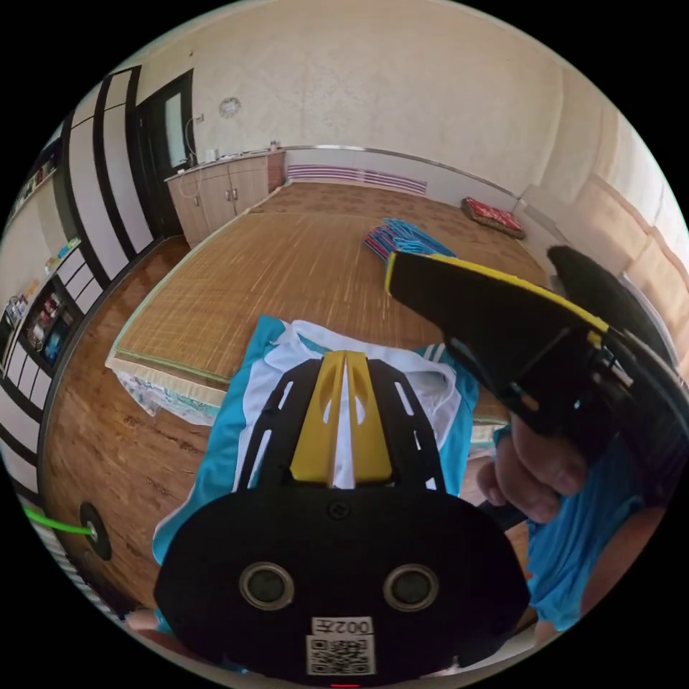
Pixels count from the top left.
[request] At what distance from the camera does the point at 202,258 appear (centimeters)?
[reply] 64.2 cm
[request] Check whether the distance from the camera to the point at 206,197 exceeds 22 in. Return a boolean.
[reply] true
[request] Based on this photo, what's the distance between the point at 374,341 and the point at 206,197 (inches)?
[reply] 80.1 in
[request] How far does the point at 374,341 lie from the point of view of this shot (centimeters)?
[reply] 45.9 cm
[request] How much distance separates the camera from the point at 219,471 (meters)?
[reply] 0.242 m
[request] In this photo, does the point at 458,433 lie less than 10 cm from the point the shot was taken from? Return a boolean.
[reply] false
